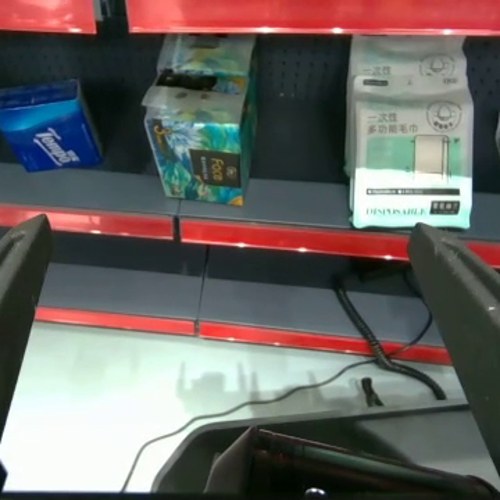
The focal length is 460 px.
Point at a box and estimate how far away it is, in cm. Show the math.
Location: (40, 113)
Endpoints: (3, 133), (91, 121)
Apparent size = sqrt((91 - 3)^2 + (133 - 121)^2) = 89 px
Actual size: about 14.6 cm
Depth = focal length * actual size / apparent size = 460 * 14.6 / 89 = 75.5 cm
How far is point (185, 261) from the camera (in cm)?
112.9
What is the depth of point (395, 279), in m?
1.075
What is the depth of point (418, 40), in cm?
74.1
